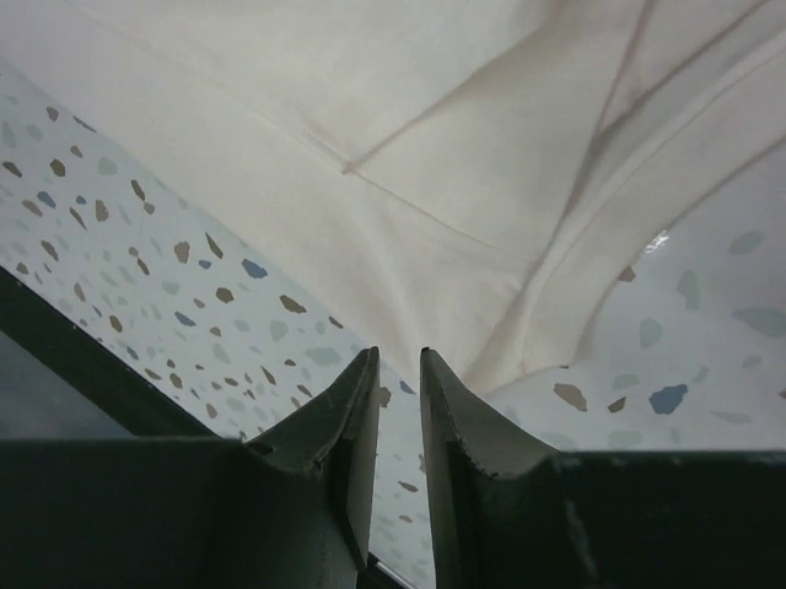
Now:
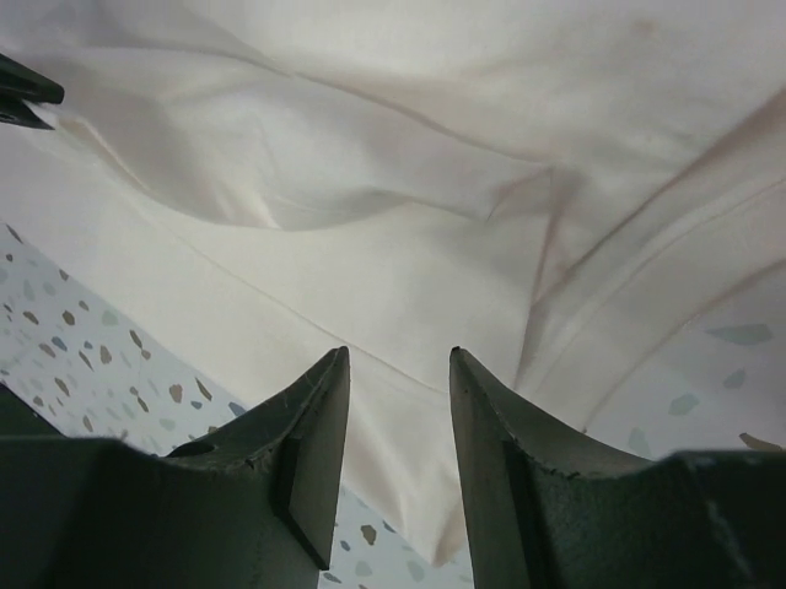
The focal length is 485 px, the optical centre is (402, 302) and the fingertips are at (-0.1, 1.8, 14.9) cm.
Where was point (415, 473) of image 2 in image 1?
[434, 329]
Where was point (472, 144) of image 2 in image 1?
out of view
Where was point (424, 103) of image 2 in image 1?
out of view
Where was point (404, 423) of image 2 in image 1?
[433, 277]
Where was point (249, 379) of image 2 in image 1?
[269, 232]
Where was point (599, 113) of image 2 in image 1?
out of view
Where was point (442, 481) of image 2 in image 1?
[474, 323]
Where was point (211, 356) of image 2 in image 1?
[228, 201]
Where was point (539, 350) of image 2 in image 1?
[588, 193]
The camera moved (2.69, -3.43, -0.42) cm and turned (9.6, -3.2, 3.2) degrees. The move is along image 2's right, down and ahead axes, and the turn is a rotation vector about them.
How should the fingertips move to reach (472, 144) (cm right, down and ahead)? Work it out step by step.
Match in image 1: out of view, so can't triangulate
Depth ~ 17.0 cm
Right of the camera = (x - centre x) * depth / focal length = (472 - 402) * 17.0 / 485 = 2.5 cm
Down from the camera = (y - centre y) * depth / focal length = (144 - 302) * 17.0 / 485 = -5.5 cm
From the fingertips = (right, down, depth) - fingertips = (2.5, -5.5, 17.0) - (-0.1, 1.8, 14.9) = (2.6, -7.3, 2.1) cm
Between the fingers? no
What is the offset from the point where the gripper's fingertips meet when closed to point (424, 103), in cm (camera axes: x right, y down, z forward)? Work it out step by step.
Match in image 1: out of view, so can't triangulate
Depth ~ 17.2 cm
Right of the camera = (x - centre x) * depth / focal length = (424 - 402) * 17.2 / 485 = 0.8 cm
Down from the camera = (y - centre y) * depth / focal length = (103 - 302) * 17.2 / 485 = -7.1 cm
From the fingertips = (right, down, depth) - fingertips = (0.8, -7.1, 17.2) - (-0.1, 1.8, 14.9) = (0.9, -8.9, 2.3) cm
Between the fingers? no
